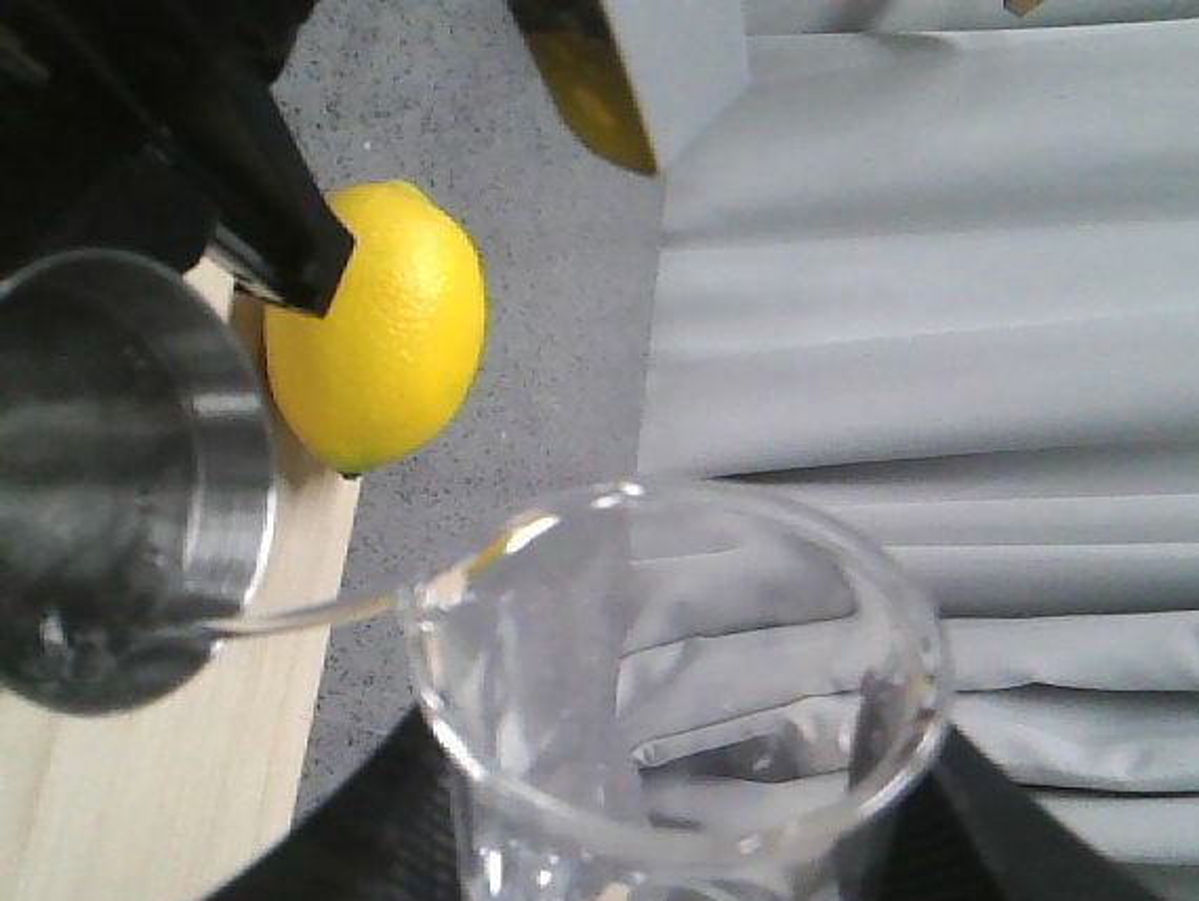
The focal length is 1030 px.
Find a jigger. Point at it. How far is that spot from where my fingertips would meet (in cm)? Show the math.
Where the fingertips would meet: at (686, 762), depth: about 11.7 cm
Jigger: at (118, 474), depth: about 12.2 cm
Ahead = object depth - fingertip depth = 12.2 - 11.7 = 0.5 cm
Right of the fingertips: about -6.7 cm
Down from the fingertips: about -3.3 cm
Total distance = sqrt(ahead^2 + right^2 + down^2) = sqrt(0.5^2 + (-6.7)^2 + (-3.3)^2) = 7.5 cm
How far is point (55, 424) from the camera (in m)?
0.116
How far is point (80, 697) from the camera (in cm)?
11.0
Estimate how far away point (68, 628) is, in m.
0.117
